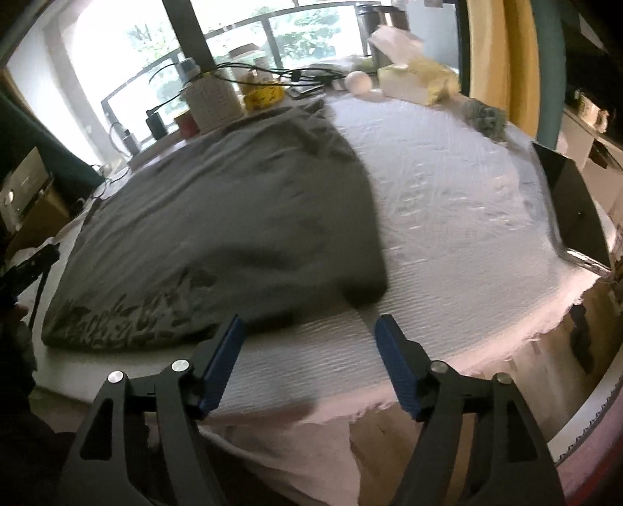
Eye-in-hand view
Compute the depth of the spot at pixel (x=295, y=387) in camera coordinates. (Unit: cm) 11.3
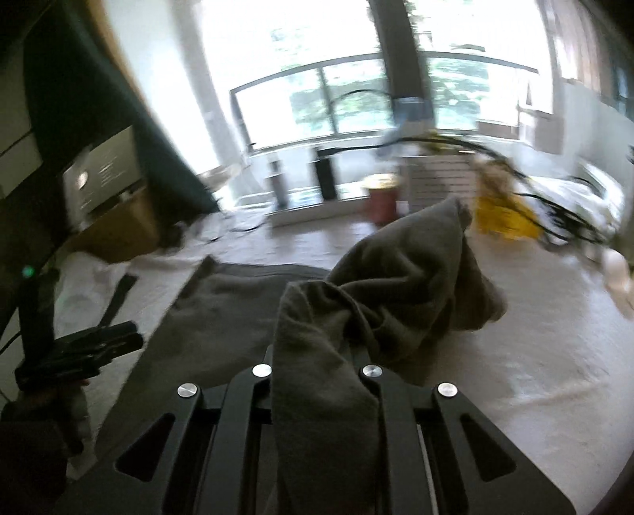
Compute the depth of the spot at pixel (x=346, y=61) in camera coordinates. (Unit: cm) 125.4
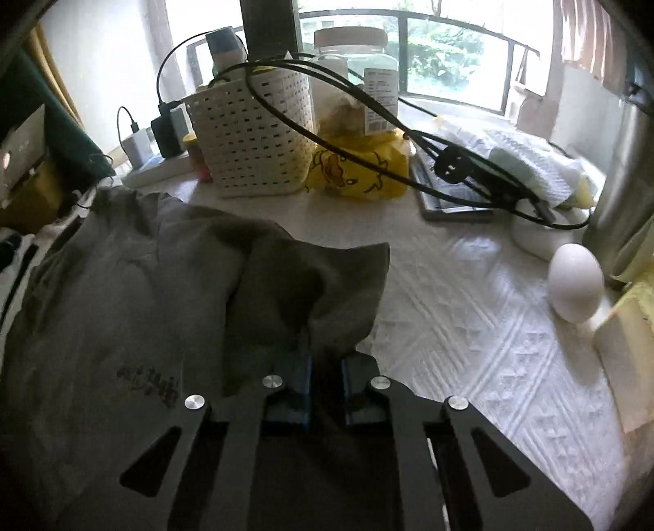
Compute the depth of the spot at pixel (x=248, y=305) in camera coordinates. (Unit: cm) 13.4
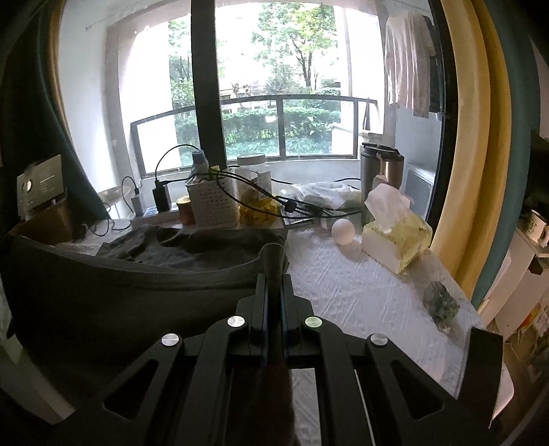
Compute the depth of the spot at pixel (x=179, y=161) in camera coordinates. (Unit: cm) 193.4
